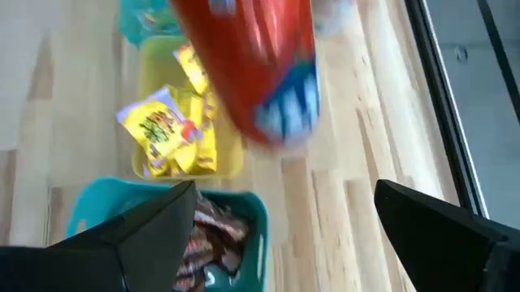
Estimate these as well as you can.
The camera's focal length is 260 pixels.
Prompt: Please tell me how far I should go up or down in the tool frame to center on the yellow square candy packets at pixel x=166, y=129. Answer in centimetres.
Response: 3.5 centimetres down

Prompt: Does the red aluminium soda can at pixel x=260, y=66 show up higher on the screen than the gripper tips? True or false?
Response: True

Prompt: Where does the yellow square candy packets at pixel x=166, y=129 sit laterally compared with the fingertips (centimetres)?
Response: 12.8 centimetres to the left

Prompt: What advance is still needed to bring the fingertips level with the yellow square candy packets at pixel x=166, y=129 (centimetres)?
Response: 20.4 centimetres

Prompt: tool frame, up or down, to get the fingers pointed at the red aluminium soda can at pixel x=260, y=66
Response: Up

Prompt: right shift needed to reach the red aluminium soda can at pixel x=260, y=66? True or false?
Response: False

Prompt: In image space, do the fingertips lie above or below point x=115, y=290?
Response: Above

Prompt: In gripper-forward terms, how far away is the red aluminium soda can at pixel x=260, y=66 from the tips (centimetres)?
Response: 2.1 centimetres

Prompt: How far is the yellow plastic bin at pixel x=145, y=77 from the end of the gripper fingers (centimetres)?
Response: 30.2 centimetres

